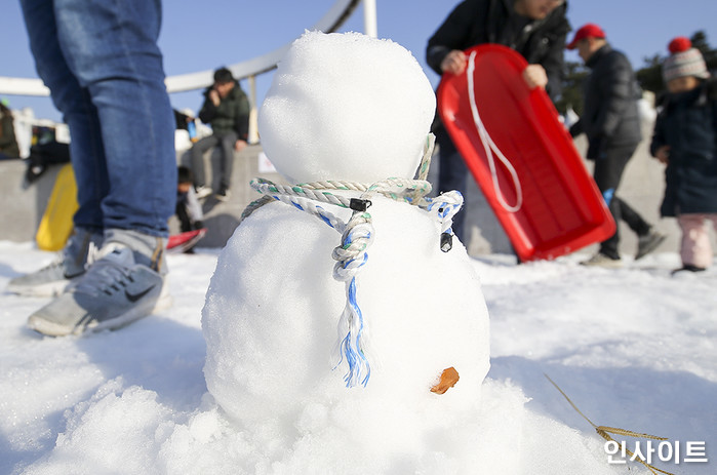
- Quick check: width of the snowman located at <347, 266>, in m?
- 0.264 metres
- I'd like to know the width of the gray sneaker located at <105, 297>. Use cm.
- 11.8 centimetres
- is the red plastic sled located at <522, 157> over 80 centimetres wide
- Nope
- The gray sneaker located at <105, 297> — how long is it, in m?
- 0.244 metres
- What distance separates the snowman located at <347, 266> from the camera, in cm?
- 50.9 centimetres
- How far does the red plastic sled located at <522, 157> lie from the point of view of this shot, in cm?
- 180.9 centimetres
